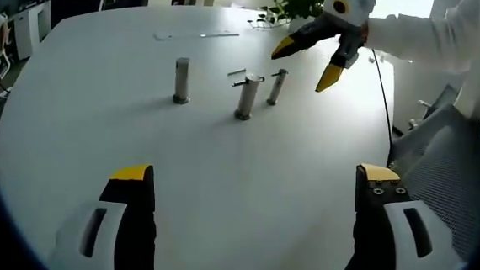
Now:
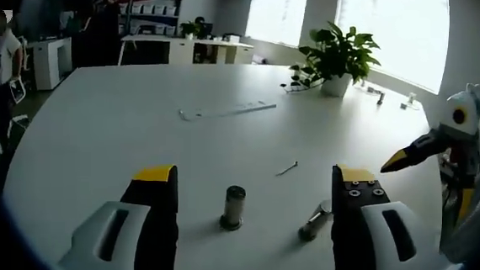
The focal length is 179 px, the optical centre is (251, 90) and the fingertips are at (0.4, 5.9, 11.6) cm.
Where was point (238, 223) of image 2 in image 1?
[186, 99]
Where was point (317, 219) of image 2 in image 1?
[245, 94]
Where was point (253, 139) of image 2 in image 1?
[212, 53]
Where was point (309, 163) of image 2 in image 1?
[257, 71]
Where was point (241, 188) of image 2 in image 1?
[188, 60]
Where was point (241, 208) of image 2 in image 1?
[186, 81]
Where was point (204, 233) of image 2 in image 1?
[159, 105]
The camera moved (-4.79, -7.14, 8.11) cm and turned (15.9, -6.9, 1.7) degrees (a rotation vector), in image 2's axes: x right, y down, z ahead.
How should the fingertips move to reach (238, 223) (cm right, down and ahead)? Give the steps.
Same point in image 1: (186, 99)
Lens distortion: too large to triangulate
Estimated depth ≈ 16.5 cm
Right of the camera ≈ -1.5 cm
Down from the camera ≈ 15.5 cm
From the fingertips = (right, down, depth) - fingertips = (-1.5, 15.5, 16.5) - (0.4, 5.9, 11.6) = (-1.9, 9.6, 4.9) cm
Would closing now pinch that exact spot? no
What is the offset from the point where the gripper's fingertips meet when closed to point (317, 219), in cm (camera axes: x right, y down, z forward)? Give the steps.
Same point in image 1: (245, 94)
Lens distortion: too large to triangulate
Estimated depth ≈ 13.9 cm
Right of the camera ≈ 6.8 cm
Down from the camera ≈ 13.4 cm
From the fingertips = (right, down, depth) - fingertips = (6.8, 13.4, 13.9) - (0.4, 5.9, 11.6) = (6.4, 7.5, 2.3) cm
Would closing now pinch that exact spot? no
